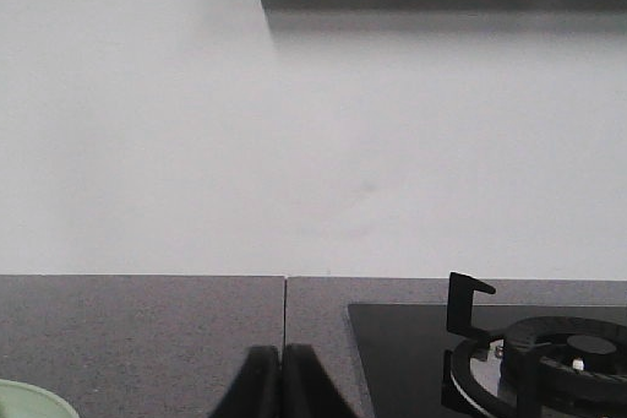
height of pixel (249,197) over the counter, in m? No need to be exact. Approximately 0.09 metres.
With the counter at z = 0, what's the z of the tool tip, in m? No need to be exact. Approximately 0.15 metres.
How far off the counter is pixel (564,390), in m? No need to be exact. Approximately 0.03 metres.
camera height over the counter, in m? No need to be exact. Approximately 0.21 metres.
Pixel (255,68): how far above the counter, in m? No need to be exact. Approximately 0.23 metres.
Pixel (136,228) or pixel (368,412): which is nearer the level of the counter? Pixel (368,412).
